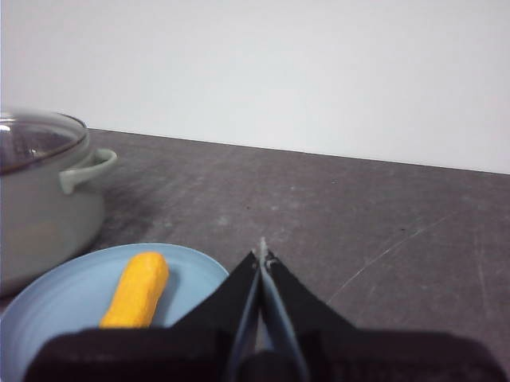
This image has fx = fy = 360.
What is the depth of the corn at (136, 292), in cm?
31.1
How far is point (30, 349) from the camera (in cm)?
29.2
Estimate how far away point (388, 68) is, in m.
0.669
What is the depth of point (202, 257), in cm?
39.0
